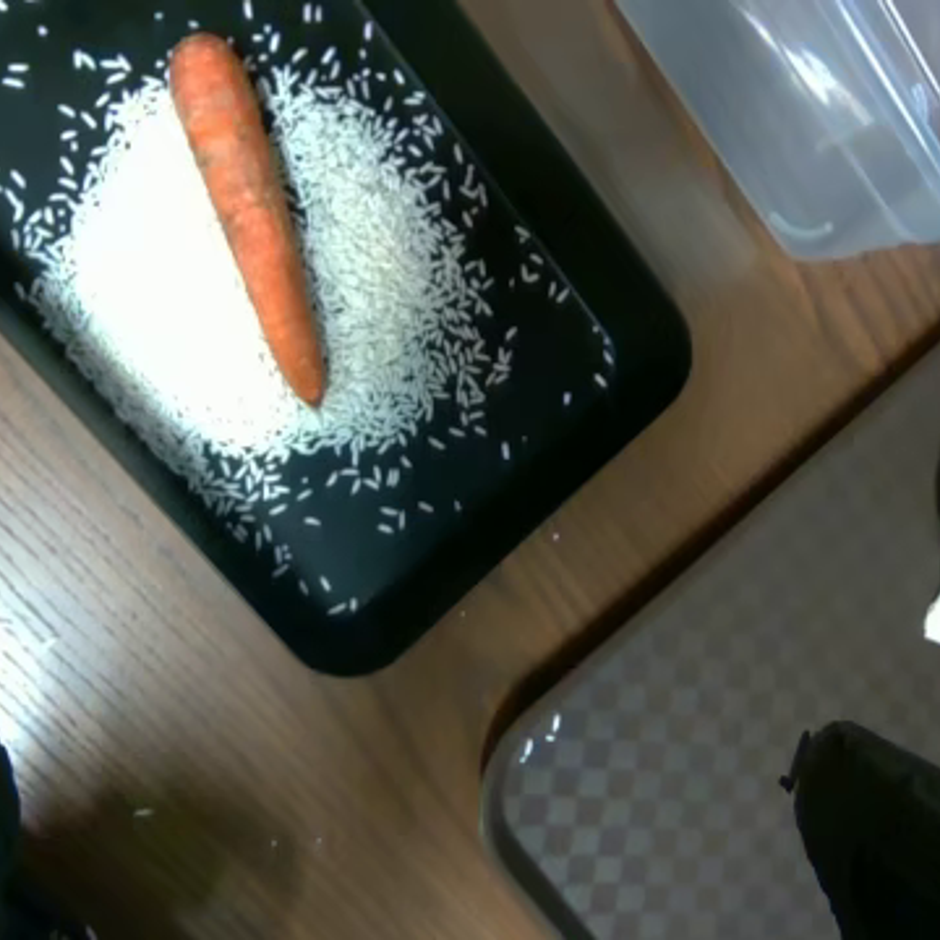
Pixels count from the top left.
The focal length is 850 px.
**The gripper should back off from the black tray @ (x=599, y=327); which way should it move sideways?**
left

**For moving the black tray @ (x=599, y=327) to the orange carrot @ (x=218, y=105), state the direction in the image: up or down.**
up

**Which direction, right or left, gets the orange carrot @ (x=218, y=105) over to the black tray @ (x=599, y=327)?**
right

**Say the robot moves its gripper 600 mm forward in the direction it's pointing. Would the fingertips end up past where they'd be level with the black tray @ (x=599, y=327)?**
yes

